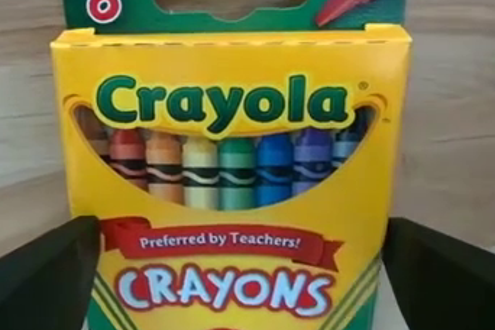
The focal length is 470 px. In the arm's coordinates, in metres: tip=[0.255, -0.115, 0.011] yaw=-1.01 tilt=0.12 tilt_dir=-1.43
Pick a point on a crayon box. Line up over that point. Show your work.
Crayon box: pixel (230, 107)
Going straight down, the gripper lands at: (241, 234)
Error right in the image ≈ -0.004 m
Error up in the image ≈ 0.032 m
Image right, in the arm's axes = (cos(yaw), sin(yaw)) = (cos(-1.01), sin(-1.01)) = (0.532, -0.847)
Image up, in the arm's axes = (-sin(yaw), cos(yaw)) = (0.847, 0.532)
Move = error right × image right + error up × image up = -0.004 × (0.532, -0.847) + 0.032 × (0.847, 0.532) = (0.025, 0.020) m
New position = tip + move = (0.255, -0.115) + (0.025, 0.020) = (0.280, -0.095) m
Length of the move = √(0.025² + 0.020²) = 0.032 m
Already lined up (within 0.02 m)? 0.032 ≥ 0.02, so no
